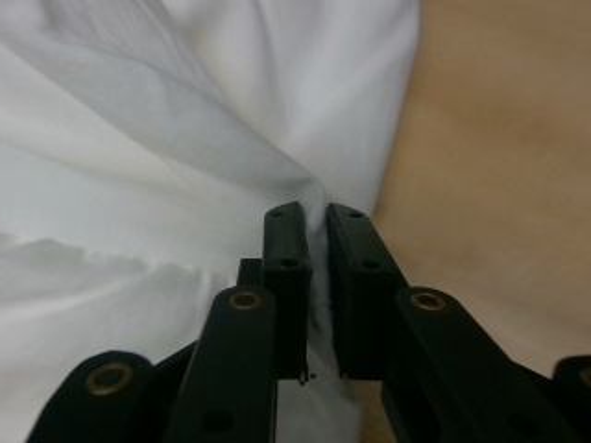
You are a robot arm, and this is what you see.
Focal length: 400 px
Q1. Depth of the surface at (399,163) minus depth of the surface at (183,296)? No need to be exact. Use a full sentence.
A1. The camera's distance to the surface at (399,163) is greater than its distance to the surface at (183,296) by 0.03 meters.

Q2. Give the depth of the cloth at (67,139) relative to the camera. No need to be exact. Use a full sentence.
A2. The camera is separated from the cloth at (67,139) by 0.15 meters.

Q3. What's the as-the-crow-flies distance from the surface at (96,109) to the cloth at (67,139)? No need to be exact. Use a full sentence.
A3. The segment joining the surface at (96,109) and the cloth at (67,139) has a length of 0.02 meters.

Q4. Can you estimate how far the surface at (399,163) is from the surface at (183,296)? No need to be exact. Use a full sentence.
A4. The distance of the surface at (183,296) from the surface at (399,163) is about 0.09 meters.

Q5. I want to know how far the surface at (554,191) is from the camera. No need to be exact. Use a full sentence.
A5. Measured from the camera, the surface at (554,191) is 0.14 meters away.

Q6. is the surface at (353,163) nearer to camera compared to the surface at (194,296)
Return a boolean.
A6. false

